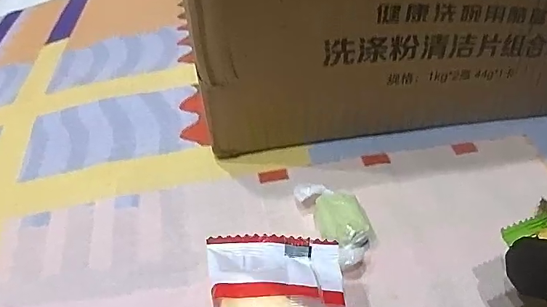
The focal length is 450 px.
[request] Planning a pinch grasp on the pale green candy: how wide is it, in centimetres? Number only.
[reply] 2.1
